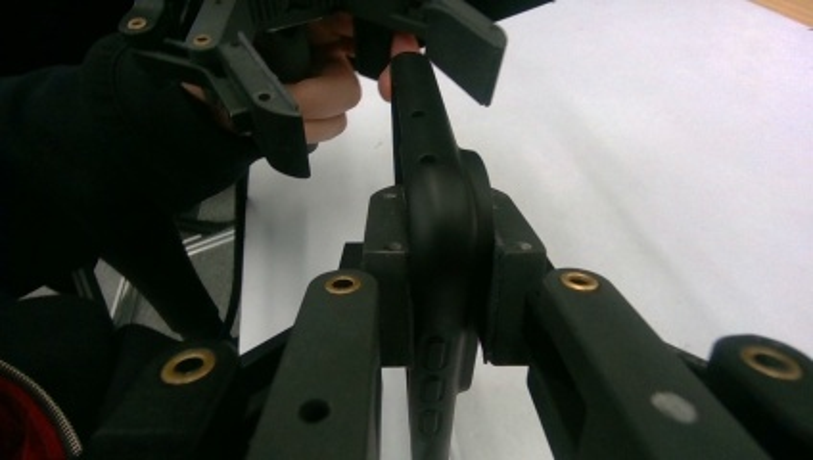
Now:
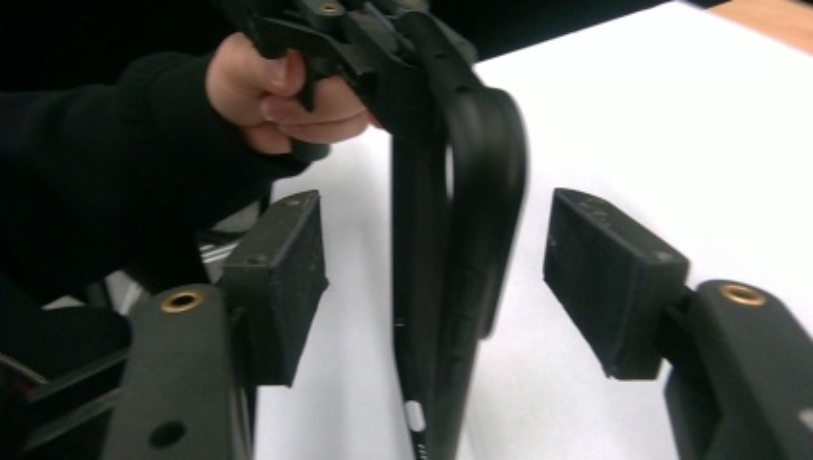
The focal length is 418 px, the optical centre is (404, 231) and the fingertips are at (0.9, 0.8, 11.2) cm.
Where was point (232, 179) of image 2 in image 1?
[207, 162]
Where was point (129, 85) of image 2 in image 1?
[96, 63]
